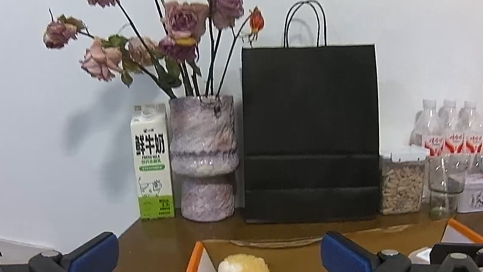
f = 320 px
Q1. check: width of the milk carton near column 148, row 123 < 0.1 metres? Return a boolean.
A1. True

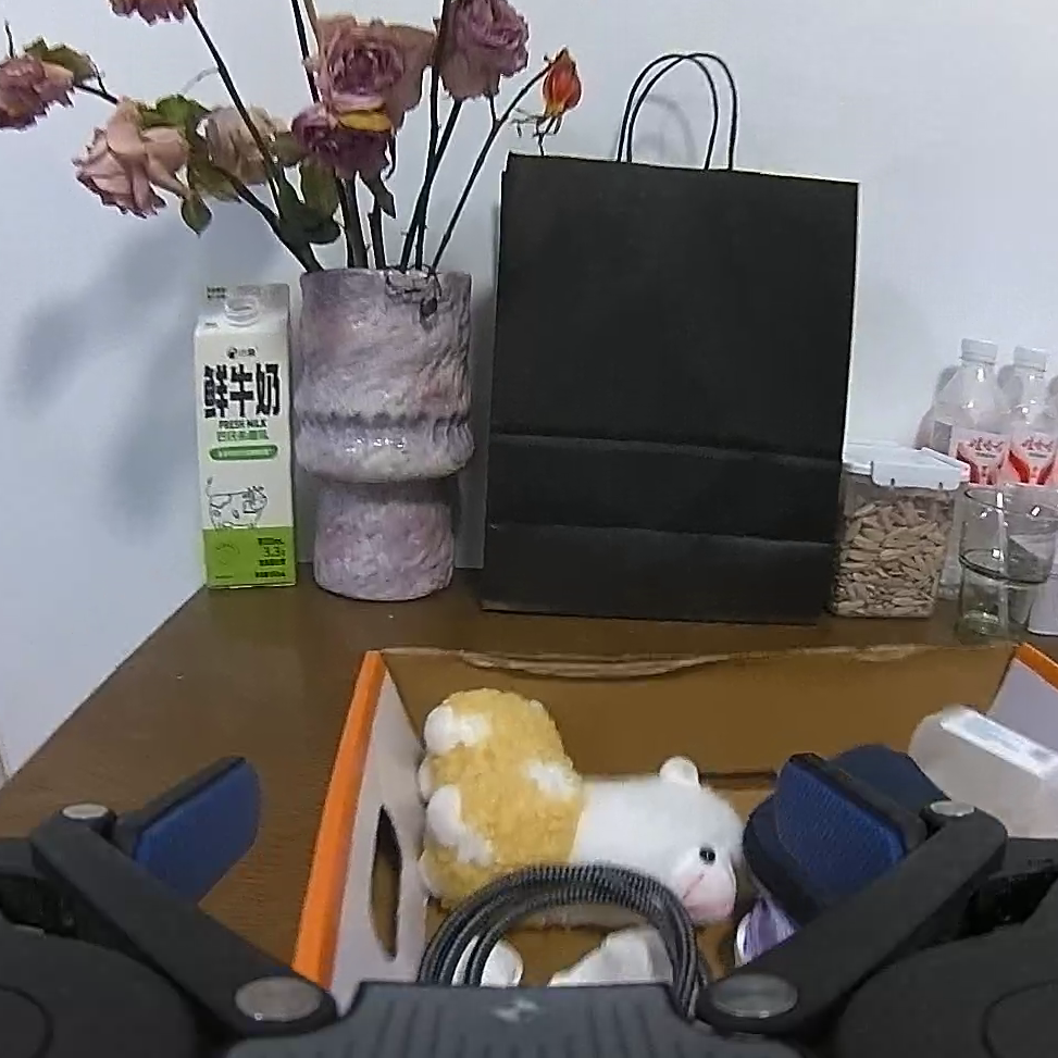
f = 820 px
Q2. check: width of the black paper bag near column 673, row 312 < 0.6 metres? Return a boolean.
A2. True

